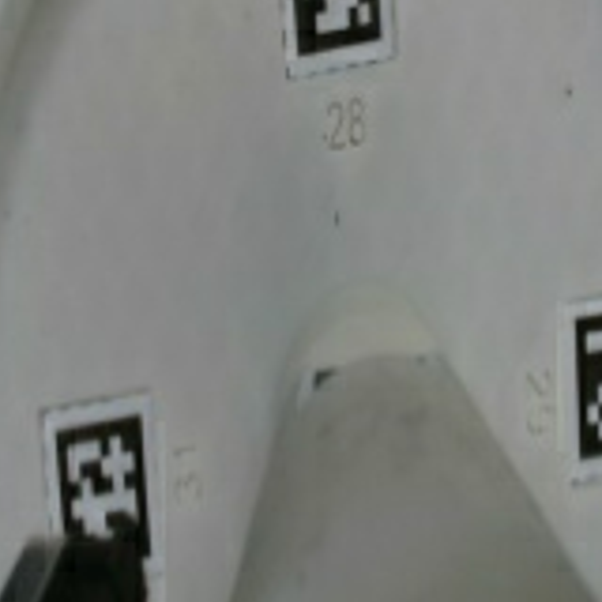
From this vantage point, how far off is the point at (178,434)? 0.145 m
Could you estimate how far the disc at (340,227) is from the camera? 0.140 m
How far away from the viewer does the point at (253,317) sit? 0.142 m
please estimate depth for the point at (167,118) 0.139 m
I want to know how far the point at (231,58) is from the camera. 0.138 m
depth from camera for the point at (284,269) 0.141 m
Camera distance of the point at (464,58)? 0.136 m
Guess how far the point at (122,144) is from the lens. 0.140 m
